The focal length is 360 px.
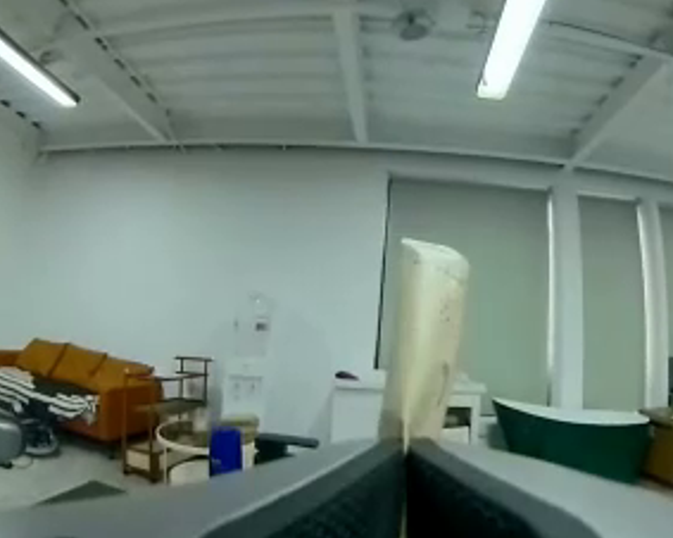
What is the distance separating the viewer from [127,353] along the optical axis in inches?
128.81

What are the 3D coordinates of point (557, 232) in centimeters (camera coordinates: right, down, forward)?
(203.1, -34.2, 290.6)

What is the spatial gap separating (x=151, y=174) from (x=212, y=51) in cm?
167.6

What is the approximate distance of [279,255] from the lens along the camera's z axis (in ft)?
10.646

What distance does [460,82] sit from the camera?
236.9 centimetres

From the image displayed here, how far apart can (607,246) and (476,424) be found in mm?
2229

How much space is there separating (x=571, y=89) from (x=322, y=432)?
11.059 ft

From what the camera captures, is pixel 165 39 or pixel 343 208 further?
pixel 343 208

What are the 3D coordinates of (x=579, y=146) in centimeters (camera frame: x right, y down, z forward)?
(211.4, -110.2, 262.0)

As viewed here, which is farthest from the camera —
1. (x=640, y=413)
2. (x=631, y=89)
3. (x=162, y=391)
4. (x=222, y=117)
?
(x=222, y=117)

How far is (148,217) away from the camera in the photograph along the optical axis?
11.486ft

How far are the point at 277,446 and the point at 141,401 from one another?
8.588 feet

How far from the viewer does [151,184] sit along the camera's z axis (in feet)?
11.722

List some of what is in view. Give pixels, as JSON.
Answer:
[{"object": "tube", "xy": [422, 334]}]

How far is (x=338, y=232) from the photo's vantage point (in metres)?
3.224

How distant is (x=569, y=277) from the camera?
2776mm

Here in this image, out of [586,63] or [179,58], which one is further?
[179,58]

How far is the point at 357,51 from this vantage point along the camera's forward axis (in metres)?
2.056
